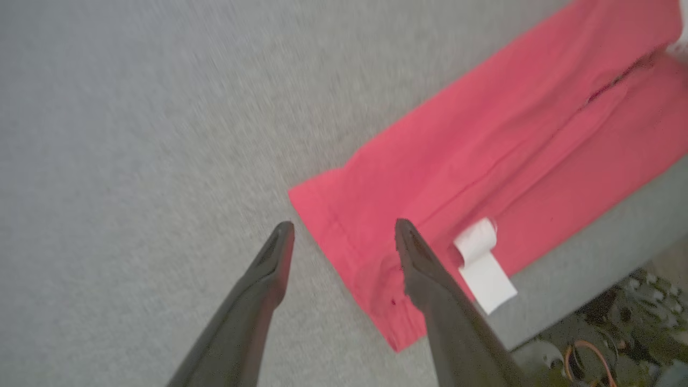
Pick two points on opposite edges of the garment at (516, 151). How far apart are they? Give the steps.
Physical size ~ 13.3 cm
Edges: (465, 75), (572, 234)
Size in pixels = sqrt((572 - 465)**2 + (234 - 75)**2) = 192 px
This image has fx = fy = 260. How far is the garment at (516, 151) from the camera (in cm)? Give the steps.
Distance = focal length * physical size / size in pixels = 260 * 13.3 / 192 = 18.0 cm
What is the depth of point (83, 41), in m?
0.161
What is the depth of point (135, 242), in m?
0.153
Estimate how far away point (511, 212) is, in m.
0.172
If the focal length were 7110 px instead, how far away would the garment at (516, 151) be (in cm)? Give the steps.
Distance = focal length * physical size / size in pixels = 7110 * 13.3 / 192 = 492.5 cm
